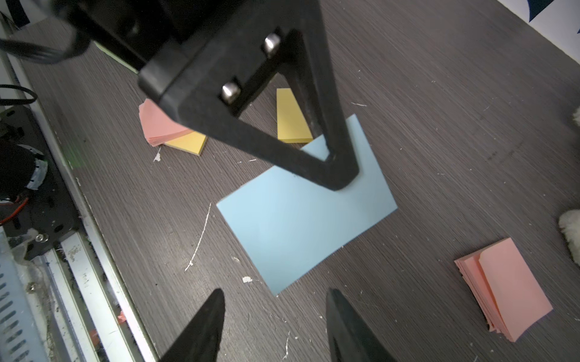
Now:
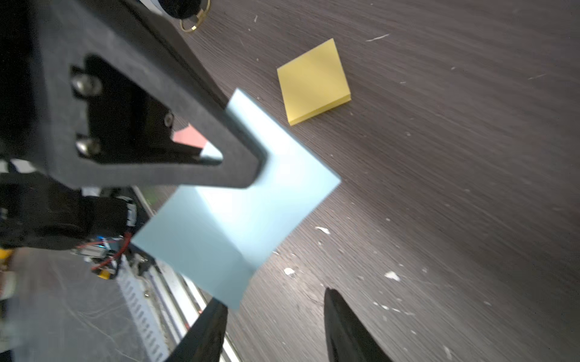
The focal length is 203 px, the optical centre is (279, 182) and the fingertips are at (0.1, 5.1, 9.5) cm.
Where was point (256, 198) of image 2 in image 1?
[332, 204]
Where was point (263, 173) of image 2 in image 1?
[351, 184]
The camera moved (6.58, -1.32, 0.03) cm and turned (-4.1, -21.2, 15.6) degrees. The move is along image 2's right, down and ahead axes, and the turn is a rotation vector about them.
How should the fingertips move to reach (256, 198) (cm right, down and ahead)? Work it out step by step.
In image 1: (332, 204)
Lens distortion: small
Without the rotation = (332, 204) rotated by (4.1, 21.2, -15.6) degrees = (427, 163)
Parallax in x = 427 − 256 = 171 px
Pixels from centre = 427 − 279 = 148 px
Depth = (focal length × move right − pixels from centre × move ahead) ÷ parallax = (203 × 6.58 − 148 × 0.03) ÷ 171 = (1335.74 − 4.44) ÷ 171 = 1331.3 ÷ 171 = 7.8 cm
Right of the camera = (x − centre x) × depth ÷ focal length = (256 − 279) × 7.8 ÷ 203 = -0.9 cm
Down from the camera = (y − centre y) × depth ÷ focal length = (198 − 182) × 7.8 ÷ 203 = 0.6 cm
From the fingertips = (right, down, depth) − fingertips = (-0.9, 0.6, 7.8) − (0.1, 5.1, 9.5) = (-1.0, -4.5, -1.7) cm
Between the fingers? no
